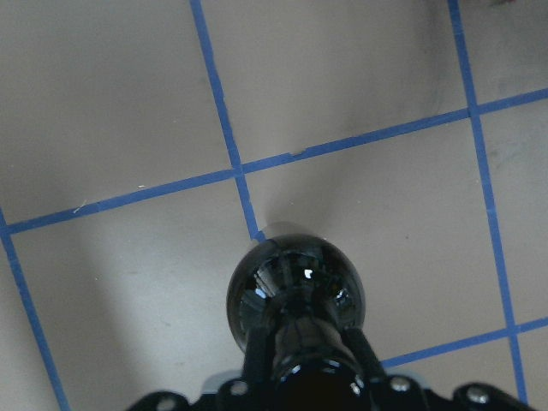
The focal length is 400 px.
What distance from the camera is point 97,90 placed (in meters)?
0.381

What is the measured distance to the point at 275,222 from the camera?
404mm

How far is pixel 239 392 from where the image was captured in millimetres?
111

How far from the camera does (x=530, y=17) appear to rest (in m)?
0.390

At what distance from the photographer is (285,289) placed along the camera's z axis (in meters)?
0.184

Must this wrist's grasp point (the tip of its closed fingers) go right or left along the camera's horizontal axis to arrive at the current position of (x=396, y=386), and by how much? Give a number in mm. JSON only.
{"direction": "right", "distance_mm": 22}

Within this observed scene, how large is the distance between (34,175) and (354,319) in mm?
347

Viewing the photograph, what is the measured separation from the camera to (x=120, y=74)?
38.0 centimetres

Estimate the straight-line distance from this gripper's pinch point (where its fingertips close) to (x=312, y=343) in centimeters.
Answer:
3.5

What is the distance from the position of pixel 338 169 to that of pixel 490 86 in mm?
174

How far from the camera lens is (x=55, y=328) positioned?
0.409 meters

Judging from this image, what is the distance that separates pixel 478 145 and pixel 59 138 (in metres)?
0.418

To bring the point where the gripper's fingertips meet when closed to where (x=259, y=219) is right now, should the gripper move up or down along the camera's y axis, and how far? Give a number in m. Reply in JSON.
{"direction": "up", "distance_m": 0.043}

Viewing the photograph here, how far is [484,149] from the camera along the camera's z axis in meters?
0.405

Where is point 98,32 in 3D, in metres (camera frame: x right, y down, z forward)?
(-0.171, -0.161, 0.374)

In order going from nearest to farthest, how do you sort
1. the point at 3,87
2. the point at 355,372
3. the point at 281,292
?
the point at 355,372
the point at 281,292
the point at 3,87

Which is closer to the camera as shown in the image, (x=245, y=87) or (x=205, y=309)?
(x=245, y=87)

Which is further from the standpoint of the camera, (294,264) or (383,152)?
(383,152)

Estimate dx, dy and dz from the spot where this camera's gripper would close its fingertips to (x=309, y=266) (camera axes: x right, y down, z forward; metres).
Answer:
(0.004, -0.028, 0.037)

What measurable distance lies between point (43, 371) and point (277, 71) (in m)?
0.394

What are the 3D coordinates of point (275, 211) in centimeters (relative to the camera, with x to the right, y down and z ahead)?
(-0.4, 0.9, 40.3)

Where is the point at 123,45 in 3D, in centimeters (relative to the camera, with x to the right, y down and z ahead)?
(-14.8, -15.0, 37.7)

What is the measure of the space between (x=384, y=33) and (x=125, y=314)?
0.386 m

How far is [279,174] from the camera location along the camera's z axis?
0.399 metres

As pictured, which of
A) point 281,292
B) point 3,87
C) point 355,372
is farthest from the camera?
point 3,87

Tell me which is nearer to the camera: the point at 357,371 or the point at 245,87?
the point at 357,371

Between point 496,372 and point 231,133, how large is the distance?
389 millimetres
